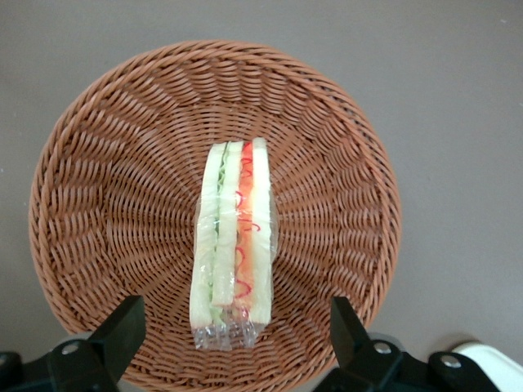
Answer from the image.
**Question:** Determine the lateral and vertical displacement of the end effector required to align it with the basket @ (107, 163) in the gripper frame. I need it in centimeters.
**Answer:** Left 12.6 centimeters, up 6.4 centimeters.

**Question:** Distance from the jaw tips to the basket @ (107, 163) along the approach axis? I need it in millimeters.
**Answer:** 131 millimeters.

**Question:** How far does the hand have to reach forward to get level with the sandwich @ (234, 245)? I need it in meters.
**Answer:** 0.041 meters.

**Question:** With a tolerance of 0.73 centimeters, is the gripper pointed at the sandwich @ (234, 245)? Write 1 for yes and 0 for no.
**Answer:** 0

